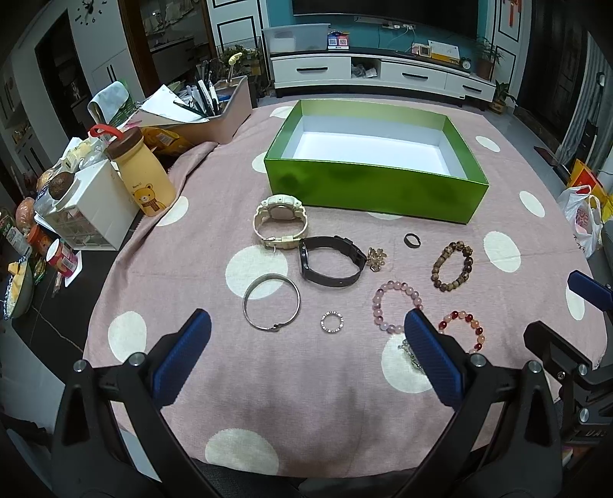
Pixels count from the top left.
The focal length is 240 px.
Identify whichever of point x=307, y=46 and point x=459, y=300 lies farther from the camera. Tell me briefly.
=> The farther one is point x=307, y=46.
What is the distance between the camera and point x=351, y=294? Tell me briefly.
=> Its depth is about 236 mm.
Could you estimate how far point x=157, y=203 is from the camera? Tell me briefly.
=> 320 mm from the camera.
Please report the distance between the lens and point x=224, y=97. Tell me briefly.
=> Its depth is about 445 mm.
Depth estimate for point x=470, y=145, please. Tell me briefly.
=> Estimated at 398 mm.
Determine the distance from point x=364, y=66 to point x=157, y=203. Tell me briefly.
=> roughly 1941 mm
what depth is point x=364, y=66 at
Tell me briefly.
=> Approximately 1486 mm.
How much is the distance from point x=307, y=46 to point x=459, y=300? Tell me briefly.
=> Close to 1905 mm.
